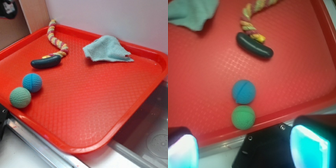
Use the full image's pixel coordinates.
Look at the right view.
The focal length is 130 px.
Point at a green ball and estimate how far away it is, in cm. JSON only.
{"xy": [243, 117], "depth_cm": 20.2}
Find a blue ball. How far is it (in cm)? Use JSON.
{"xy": [243, 91], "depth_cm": 20.6}
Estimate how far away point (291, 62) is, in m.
0.243
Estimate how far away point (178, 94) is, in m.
0.237
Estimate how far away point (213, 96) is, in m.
0.238
